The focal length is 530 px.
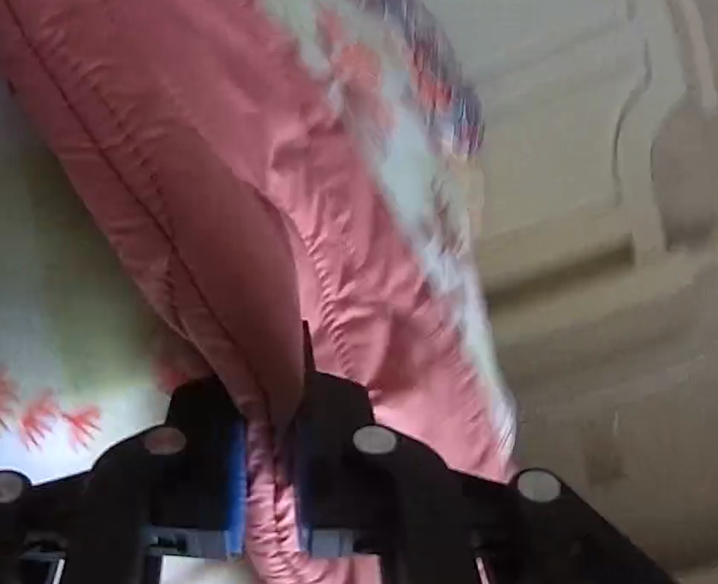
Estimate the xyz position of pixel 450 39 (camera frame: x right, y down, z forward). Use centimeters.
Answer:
(19.8, -49.0, 95.8)

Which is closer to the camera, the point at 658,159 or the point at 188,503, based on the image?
the point at 188,503

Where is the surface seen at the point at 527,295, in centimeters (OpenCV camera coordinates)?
(33.9, 1.5, 102.6)

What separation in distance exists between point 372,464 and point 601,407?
3.684ft

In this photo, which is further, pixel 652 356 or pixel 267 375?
pixel 652 356

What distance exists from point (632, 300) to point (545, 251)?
0.684ft

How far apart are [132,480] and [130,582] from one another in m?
0.019

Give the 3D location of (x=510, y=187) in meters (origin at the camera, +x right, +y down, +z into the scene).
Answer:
(0.300, -0.193, 0.991)

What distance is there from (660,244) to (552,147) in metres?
0.286

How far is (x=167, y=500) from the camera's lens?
73 millimetres

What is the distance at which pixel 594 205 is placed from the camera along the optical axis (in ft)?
3.069

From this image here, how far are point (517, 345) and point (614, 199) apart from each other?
1.181 feet

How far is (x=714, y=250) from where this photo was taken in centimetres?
85.2

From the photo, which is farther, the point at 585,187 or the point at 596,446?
the point at 596,446

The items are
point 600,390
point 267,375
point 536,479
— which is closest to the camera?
point 536,479

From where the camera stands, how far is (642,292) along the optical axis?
929 millimetres

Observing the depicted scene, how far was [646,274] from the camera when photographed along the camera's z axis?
3.010 ft

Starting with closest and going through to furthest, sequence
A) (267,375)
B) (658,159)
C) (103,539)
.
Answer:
(103,539) → (267,375) → (658,159)

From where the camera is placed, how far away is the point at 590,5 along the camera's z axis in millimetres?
837

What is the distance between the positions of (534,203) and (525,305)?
0.658 feet

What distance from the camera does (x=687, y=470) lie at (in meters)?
0.992

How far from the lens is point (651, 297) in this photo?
955mm

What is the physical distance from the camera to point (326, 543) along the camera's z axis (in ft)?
0.252
